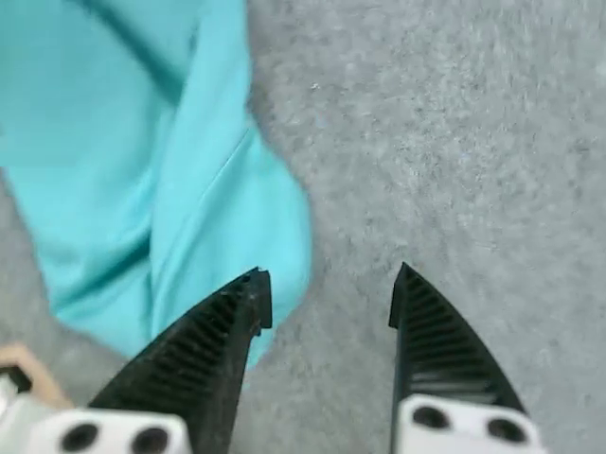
* **depth of pixel (256, 388):** 250 millimetres
* **pixel (524, 354) range from camera:** 307 millimetres
* **pixel (352, 206) to pixel (256, 388) dist:** 120 millimetres
* **camera depth of pixel (29, 62):** 191 millimetres
* **nearest to cam (pixel (211, 306)|pixel (488, 420)):** pixel (488, 420)
* **Distance (pixel (211, 306), pixel (524, 354)):** 277 millimetres
* **range to pixel (288, 281):** 226 millimetres
